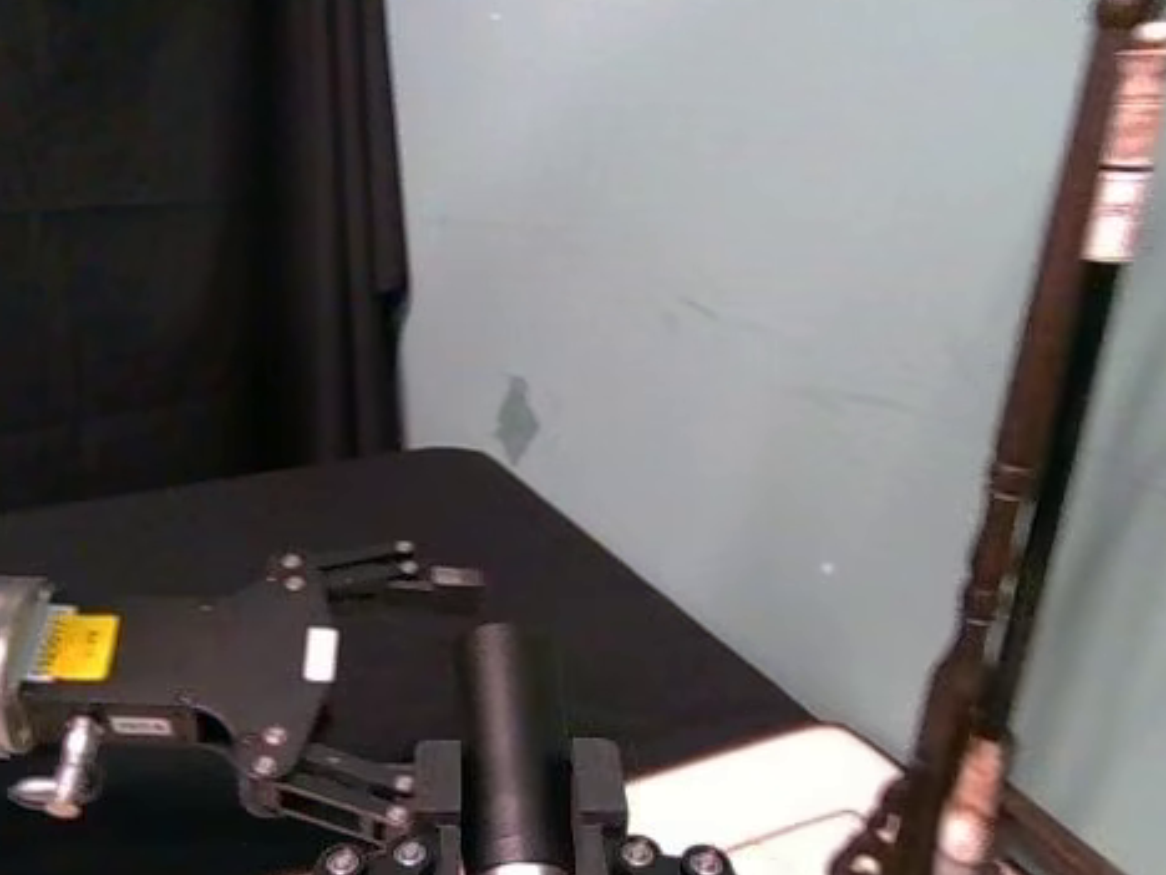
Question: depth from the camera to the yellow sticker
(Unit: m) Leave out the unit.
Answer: 0.308

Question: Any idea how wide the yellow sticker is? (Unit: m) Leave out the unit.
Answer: 0.020

